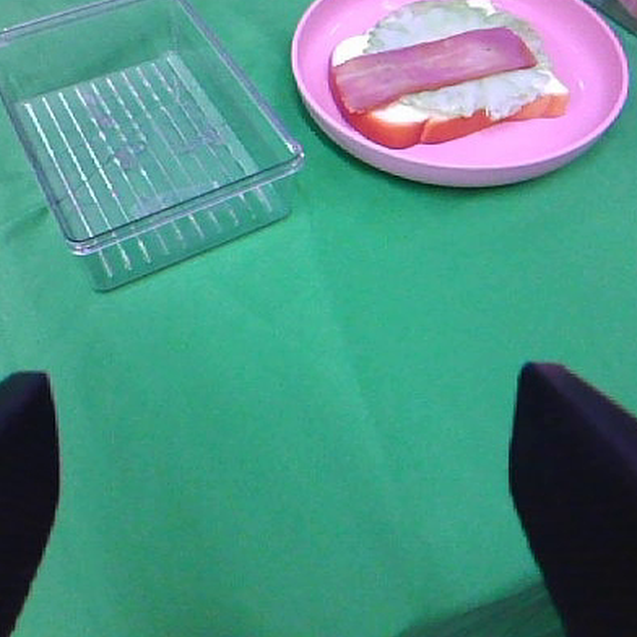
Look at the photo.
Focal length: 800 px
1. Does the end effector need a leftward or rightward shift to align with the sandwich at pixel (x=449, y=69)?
Looks like right.
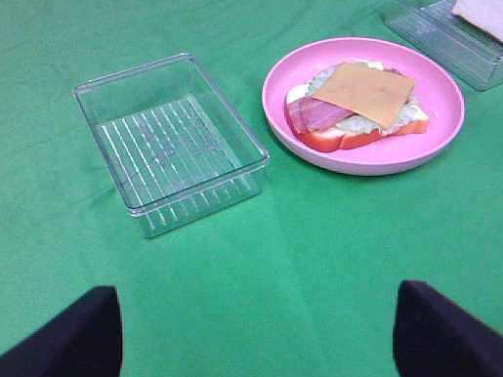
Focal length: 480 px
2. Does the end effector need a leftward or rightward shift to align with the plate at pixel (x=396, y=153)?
Looks like right.
